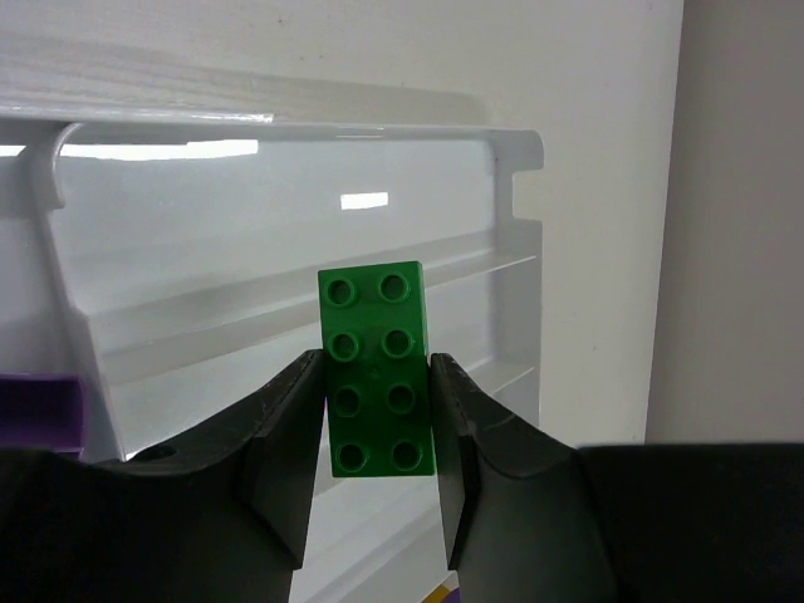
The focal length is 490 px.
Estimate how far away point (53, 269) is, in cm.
16.2
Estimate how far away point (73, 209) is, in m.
0.163
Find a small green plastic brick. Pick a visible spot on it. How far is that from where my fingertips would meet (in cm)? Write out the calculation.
Where the fingertips would meet: at (385, 362), depth ≈ 14.9 cm
Small green plastic brick: at (374, 371), depth ≈ 14.4 cm
Ahead = object depth − fingertip depth = 14.4 − 14.9 = -0.5 cm
Right of the fingertips ≈ -0.3 cm
Down from the fingertips ≈ 0.2 cm
Distance = √(ahead² + right² + down²) = √((-0.5)² + (-0.3)² + 0.2²) = 0.6 cm
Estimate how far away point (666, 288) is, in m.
0.641
